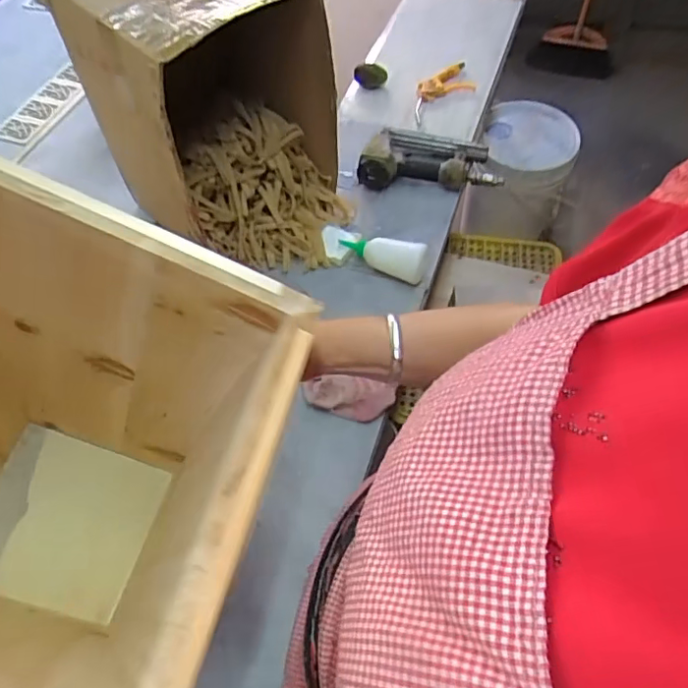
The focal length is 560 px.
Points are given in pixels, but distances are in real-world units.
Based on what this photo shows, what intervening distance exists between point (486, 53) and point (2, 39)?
1.187 m

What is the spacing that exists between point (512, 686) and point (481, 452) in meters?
0.095

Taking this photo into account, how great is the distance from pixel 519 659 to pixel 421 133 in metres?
1.063

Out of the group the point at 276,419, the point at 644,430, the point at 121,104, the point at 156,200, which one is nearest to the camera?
the point at 644,430

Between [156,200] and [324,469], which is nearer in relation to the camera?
[324,469]

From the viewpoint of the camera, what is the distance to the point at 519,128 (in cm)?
155.5

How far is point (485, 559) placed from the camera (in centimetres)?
21.5

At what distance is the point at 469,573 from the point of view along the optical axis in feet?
0.703

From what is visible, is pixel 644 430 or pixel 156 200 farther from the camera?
pixel 156 200

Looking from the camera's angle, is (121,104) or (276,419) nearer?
(276,419)

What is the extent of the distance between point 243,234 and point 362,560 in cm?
75.6

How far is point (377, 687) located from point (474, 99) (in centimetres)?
120.0

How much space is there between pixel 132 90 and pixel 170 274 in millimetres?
483

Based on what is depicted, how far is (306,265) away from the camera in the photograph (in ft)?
3.050

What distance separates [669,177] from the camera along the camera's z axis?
0.325 meters

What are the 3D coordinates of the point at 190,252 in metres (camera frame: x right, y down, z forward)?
(-0.092, -0.055, 0.340)

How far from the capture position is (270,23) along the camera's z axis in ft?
2.353

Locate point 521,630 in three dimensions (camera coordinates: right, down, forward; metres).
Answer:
(0.061, 0.098, 0.190)

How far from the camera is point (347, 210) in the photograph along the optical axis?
3.234ft

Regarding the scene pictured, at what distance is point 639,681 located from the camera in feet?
0.519

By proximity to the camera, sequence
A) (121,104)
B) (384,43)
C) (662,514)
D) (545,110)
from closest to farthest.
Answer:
1. (662,514)
2. (121,104)
3. (384,43)
4. (545,110)

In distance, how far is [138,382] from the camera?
48.9 centimetres

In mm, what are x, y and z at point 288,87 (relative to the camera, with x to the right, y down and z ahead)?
(-84, -385, 855)
